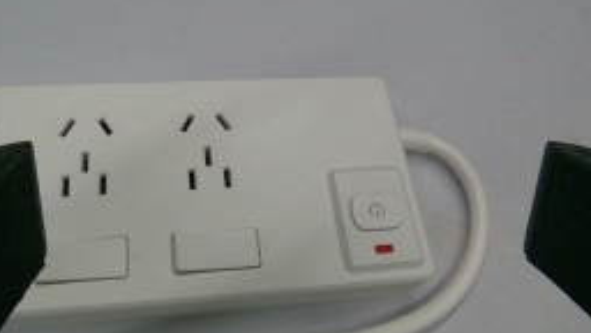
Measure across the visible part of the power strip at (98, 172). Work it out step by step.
True size ≈ 8.6 cm
Edges: (96, 87), (102, 318)
Size in the image = √((102 − 96)² + (318 − 87)²) = 231 px
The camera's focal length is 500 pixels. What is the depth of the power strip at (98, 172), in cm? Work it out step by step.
Distance = focal length × true size / size in the image = 500 × 8.6 / 231 = 18.6 cm
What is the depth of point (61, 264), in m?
0.161
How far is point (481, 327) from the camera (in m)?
0.191
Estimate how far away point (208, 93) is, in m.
0.198
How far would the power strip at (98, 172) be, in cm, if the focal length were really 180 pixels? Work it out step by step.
Distance = focal length × true size / size in the image = 180 × 8.6 / 231 = 6.7 cm
